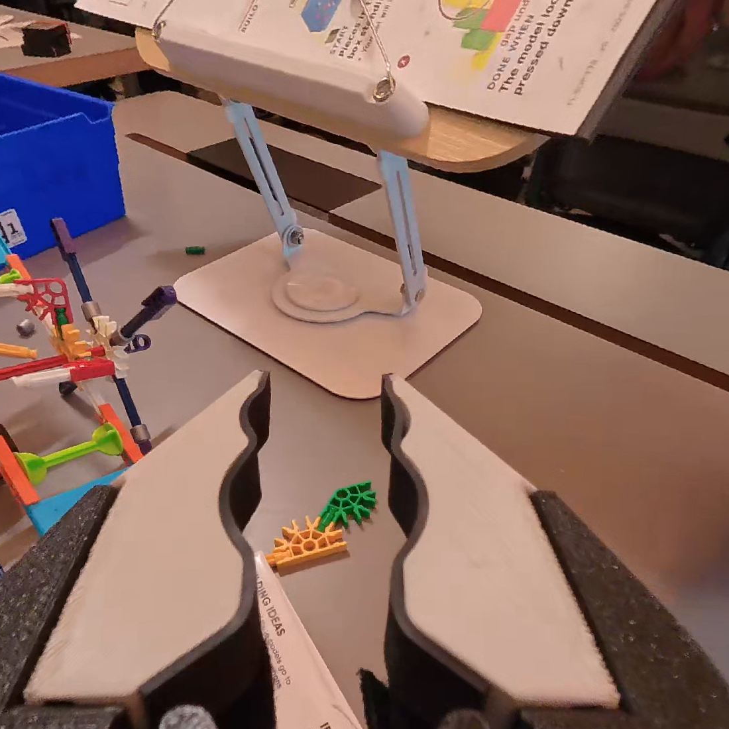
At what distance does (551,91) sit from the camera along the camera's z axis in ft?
0.811

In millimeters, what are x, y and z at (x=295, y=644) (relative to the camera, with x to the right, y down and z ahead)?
(-30, 121, 214)

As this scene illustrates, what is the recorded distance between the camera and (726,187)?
123.3cm

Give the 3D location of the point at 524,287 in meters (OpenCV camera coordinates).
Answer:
(0.136, -0.061, 0.484)

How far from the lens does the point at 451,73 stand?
0.905 feet

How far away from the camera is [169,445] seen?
0.332 ft

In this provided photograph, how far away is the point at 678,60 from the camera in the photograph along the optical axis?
47.31 inches

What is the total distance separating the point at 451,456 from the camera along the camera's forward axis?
0.335 feet

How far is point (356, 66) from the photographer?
0.307 m

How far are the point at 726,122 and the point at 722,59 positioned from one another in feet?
0.373

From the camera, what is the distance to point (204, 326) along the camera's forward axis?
42.2cm

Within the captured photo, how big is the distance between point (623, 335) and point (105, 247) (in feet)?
1.529

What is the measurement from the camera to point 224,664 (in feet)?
0.207

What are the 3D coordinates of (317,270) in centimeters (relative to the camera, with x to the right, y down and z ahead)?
(-4.3, -7.8, 48.2)

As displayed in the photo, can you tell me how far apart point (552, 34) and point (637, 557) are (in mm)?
248
